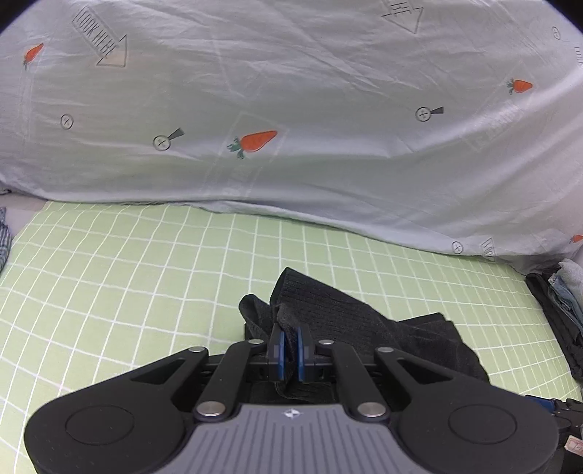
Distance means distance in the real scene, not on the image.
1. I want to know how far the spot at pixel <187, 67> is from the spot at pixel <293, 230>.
approximately 30.4 centimetres
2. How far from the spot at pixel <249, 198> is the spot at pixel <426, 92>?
approximately 34.1 centimetres
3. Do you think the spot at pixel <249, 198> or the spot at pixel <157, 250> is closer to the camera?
the spot at pixel <157, 250>
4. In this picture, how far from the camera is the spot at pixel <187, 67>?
approximately 27.4 centimetres
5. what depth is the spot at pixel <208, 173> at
approximately 39.7 centimetres
